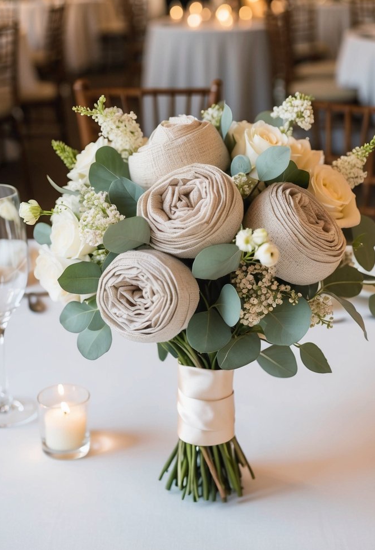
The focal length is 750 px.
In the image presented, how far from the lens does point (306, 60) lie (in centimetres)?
675

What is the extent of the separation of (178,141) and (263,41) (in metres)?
4.91

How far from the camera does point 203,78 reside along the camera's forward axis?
5243 millimetres

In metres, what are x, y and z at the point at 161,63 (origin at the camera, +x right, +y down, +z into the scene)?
(-0.18, -1.51, 5.32)

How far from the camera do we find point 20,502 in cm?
89

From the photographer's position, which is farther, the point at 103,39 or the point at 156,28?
the point at 103,39

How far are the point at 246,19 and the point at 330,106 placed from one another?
4.35 m

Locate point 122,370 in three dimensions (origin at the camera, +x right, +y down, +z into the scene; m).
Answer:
(-0.10, 0.15, 1.17)

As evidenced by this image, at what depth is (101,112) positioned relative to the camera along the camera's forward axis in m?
0.83

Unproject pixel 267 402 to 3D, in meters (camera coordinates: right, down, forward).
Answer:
(0.12, 0.18, 1.09)

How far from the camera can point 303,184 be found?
2.65ft

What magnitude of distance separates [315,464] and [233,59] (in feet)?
15.3

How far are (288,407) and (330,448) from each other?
4.0 inches

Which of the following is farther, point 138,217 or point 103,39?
point 103,39

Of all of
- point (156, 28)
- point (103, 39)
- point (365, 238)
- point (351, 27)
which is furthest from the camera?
point (103, 39)

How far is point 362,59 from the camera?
478cm

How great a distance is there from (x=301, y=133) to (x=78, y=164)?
4517mm

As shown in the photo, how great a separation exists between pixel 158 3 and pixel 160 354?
36.8 feet

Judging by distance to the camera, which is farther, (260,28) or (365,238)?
(260,28)

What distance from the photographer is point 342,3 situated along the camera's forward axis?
7.20 meters

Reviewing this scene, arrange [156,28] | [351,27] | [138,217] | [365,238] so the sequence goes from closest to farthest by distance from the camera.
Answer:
[138,217]
[365,238]
[156,28]
[351,27]

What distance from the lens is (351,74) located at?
16.2ft

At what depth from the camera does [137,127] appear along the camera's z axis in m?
0.86
